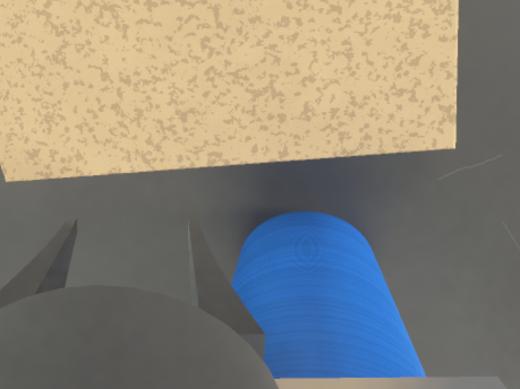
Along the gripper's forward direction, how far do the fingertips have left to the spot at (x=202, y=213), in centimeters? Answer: 5.5 centimeters
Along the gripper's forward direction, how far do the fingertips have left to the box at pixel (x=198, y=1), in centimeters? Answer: 1.3 centimeters
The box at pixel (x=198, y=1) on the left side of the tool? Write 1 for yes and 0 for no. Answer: 0
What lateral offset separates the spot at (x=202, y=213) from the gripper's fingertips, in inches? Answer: 0.9 inches right
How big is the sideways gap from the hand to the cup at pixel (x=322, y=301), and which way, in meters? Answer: 0.053 meters right
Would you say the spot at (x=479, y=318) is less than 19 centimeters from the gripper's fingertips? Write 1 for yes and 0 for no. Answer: 1
